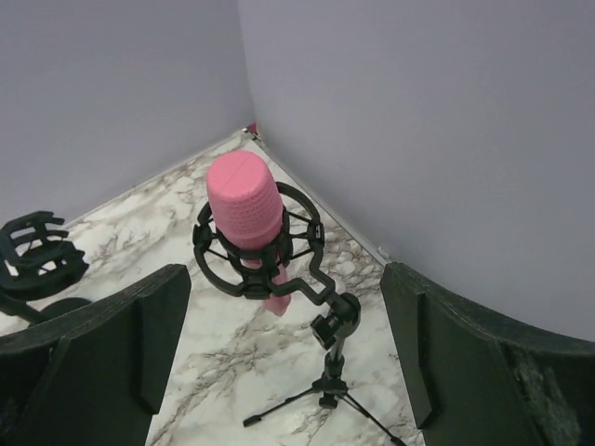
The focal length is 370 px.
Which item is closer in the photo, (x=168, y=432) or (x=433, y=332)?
(x=433, y=332)

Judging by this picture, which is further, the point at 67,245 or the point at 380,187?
the point at 380,187

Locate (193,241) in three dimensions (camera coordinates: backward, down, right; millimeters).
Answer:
(-266, 12, -77)

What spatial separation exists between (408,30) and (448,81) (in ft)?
0.22

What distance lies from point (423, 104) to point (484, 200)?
126 mm

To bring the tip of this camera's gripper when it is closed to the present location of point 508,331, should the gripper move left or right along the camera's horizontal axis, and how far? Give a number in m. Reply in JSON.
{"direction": "right", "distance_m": 0.051}

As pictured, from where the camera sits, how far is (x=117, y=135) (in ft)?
1.99

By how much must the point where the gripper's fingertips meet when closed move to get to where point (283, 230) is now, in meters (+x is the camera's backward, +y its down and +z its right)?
(-0.099, -0.016, -0.005)

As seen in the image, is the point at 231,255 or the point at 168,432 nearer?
the point at 231,255

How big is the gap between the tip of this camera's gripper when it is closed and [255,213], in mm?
71

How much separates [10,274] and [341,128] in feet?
1.47

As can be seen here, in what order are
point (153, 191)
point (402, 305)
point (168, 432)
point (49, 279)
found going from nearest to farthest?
point (402, 305)
point (49, 279)
point (168, 432)
point (153, 191)

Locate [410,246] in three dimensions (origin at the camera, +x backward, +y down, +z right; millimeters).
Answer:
(-563, 33, 170)

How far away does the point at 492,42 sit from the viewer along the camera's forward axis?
0.31m

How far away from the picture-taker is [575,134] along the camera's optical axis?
0.29 m

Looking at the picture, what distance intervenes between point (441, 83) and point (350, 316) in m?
0.27

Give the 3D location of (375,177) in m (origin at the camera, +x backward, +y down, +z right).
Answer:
(-0.543, -0.070, 0.112)

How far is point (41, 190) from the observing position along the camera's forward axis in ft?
1.92

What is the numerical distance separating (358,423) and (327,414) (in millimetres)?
40

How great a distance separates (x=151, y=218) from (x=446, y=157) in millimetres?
490

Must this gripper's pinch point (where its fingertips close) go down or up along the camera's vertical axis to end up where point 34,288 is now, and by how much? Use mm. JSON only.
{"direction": "down", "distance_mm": 47}

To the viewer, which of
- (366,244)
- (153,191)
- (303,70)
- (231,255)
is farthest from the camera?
(153,191)

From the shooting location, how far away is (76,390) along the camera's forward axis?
0.246 ft

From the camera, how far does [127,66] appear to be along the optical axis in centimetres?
54.4

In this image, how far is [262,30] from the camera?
22.56 inches

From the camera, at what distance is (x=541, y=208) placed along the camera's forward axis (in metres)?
0.35

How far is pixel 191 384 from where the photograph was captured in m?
0.49
